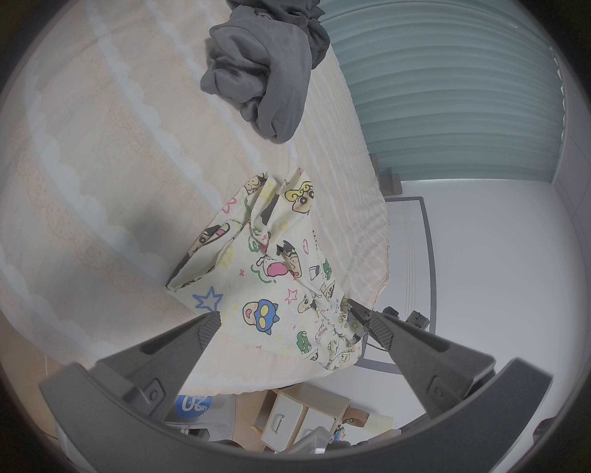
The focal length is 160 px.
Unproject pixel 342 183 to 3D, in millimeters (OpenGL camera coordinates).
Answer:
(145, 163, -464)

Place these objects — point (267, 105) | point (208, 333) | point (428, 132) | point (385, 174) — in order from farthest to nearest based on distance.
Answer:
point (385, 174) → point (428, 132) → point (267, 105) → point (208, 333)

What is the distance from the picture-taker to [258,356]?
0.172 meters

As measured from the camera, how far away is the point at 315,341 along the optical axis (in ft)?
0.921

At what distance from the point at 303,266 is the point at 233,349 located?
0.129m

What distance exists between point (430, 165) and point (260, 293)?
2012mm

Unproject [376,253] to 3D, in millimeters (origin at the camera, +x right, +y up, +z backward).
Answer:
(416, -85, -765)

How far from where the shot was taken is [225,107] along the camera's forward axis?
0.452 feet

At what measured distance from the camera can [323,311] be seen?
0.284m

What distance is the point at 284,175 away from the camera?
22.1 cm

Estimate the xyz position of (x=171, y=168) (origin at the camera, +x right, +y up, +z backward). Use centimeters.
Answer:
(-9.8, 5.4, -10.1)

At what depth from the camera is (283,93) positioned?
13.5 cm

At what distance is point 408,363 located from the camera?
0.172 feet

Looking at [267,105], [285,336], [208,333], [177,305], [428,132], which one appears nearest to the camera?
[208,333]

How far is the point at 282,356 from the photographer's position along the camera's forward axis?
8.24 inches

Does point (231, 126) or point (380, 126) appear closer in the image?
point (231, 126)

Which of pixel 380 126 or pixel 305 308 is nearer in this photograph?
pixel 305 308

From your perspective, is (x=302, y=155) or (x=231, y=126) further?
(x=302, y=155)

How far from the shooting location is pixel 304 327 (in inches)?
9.99

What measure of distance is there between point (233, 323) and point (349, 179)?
0.547 meters

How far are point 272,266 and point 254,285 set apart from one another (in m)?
0.034

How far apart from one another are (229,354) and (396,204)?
169.3 cm

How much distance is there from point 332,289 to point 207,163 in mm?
343
